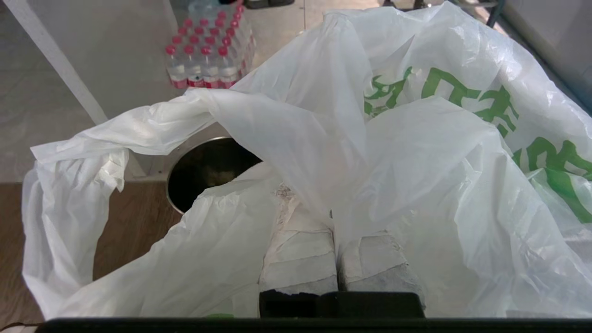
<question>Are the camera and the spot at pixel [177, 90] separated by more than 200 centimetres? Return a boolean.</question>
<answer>False</answer>
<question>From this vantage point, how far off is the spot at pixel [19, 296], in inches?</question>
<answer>Around 28.0 inches.</answer>
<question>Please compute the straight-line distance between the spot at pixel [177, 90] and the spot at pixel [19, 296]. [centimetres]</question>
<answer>It comes to 76.8 centimetres.</answer>
